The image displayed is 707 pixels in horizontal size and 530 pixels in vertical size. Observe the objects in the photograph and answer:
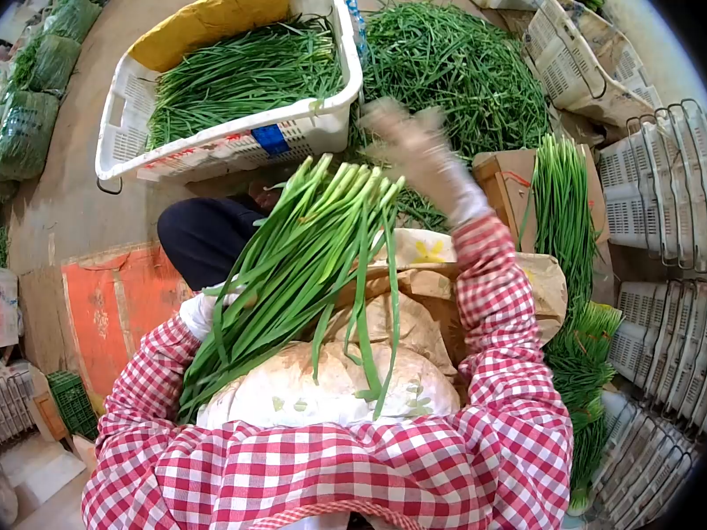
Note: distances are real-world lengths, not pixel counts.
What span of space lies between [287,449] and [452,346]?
13.48 inches

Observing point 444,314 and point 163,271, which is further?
point 163,271

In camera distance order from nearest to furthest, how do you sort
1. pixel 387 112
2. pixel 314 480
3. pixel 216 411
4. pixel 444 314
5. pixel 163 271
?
pixel 314 480 < pixel 216 411 < pixel 387 112 < pixel 444 314 < pixel 163 271

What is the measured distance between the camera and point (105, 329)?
32.45 inches

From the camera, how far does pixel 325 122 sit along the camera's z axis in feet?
1.662

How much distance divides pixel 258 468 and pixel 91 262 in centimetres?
136.0

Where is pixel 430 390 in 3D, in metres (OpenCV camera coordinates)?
(0.075, 0.119, 0.232)

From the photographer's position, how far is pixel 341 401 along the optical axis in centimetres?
19.6

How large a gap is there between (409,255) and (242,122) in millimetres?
385

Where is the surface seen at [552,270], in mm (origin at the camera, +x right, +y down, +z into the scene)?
(412, 9, 448)

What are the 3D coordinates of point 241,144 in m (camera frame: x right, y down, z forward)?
(-0.249, -0.276, 0.533)

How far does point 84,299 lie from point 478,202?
5.179ft

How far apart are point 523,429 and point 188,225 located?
455 millimetres

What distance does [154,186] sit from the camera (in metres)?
0.785

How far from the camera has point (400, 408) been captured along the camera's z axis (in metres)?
0.187

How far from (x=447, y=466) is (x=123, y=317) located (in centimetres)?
124.0

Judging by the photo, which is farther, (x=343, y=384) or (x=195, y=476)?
(x=343, y=384)

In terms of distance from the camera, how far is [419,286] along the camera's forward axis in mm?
371

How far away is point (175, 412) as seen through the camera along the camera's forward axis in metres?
0.253

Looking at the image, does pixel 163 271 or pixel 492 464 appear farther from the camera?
pixel 163 271

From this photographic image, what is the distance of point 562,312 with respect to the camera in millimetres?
352

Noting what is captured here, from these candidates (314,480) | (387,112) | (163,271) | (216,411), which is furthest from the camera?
(163,271)

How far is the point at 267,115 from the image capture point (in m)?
0.409
